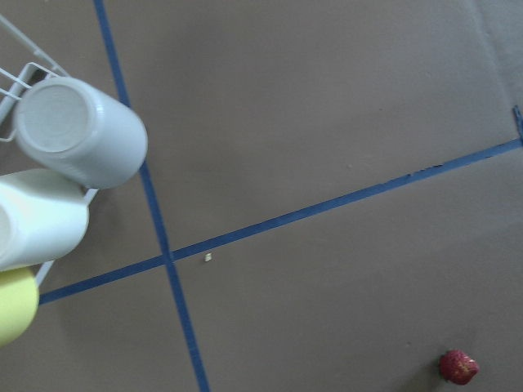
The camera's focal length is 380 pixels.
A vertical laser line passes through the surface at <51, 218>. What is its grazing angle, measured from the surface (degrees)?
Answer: 6 deg.
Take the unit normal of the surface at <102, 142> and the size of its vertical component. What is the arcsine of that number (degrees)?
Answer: 19 deg.
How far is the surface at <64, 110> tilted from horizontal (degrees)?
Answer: 3 deg.
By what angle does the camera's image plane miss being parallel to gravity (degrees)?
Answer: 84 deg.
